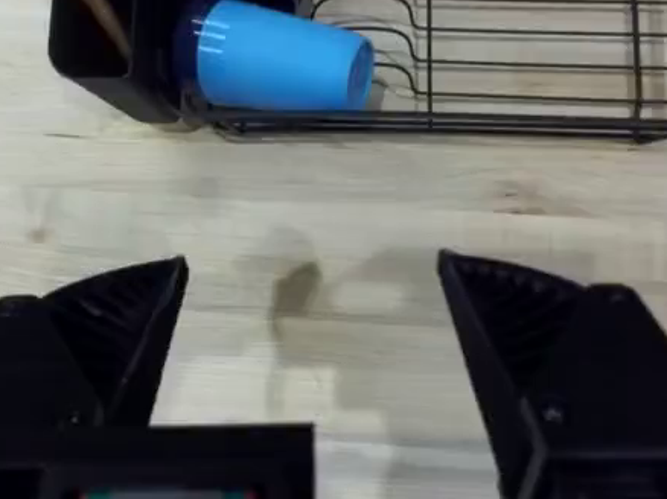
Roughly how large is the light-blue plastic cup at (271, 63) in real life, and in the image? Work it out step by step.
True size ≈ 13.2 cm
Opposite edges: (175, 40), (369, 88)
Apparent size = √((369 - 175)² + (88 - 40)²) = 200 px
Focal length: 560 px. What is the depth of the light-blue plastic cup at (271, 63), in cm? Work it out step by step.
Distance = focal length × true size / apparent size = 560 × 13.2 / 200 = 37.0 cm
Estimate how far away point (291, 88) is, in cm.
35.9
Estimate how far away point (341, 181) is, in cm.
44.5
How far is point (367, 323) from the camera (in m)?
0.428
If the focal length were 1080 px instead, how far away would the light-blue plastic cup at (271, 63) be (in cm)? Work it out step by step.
Distance = focal length × true size / apparent size = 1080 × 13.2 / 200 = 71.3 cm
